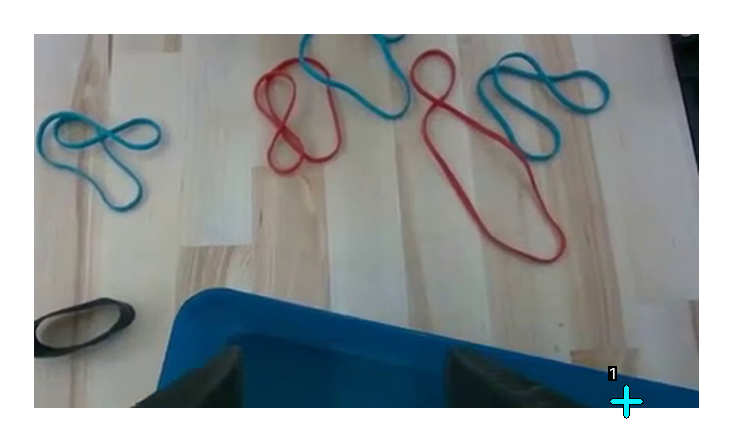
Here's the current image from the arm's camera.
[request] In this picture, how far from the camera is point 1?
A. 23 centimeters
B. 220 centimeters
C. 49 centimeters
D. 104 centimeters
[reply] A
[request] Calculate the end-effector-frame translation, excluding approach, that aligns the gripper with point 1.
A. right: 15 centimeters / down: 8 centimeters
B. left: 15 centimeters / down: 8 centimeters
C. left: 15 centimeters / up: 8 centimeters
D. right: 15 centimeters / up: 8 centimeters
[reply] A
